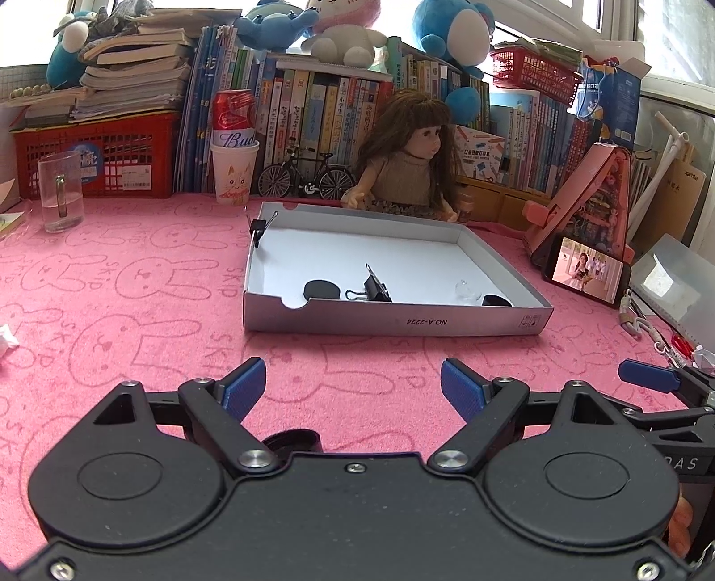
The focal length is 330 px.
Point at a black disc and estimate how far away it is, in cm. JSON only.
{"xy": [321, 289], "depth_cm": 30.8}
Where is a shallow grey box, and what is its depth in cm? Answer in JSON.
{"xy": [402, 320], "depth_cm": 26.9}
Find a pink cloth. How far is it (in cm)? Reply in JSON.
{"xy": [134, 313], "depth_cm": 23.5}
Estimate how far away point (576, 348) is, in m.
0.312
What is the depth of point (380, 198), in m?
0.531
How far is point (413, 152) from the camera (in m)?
0.486
